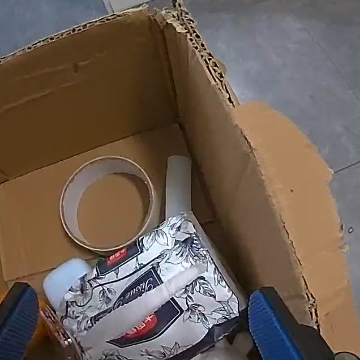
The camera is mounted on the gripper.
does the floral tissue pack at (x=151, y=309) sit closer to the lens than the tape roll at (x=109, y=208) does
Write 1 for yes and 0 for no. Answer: 1
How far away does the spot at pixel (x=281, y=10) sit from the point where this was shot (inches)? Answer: 40.1
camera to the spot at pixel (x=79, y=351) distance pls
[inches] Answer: 8.7
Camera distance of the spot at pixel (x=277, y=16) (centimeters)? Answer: 101.1
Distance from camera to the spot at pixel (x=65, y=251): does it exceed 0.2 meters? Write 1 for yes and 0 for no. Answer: 1
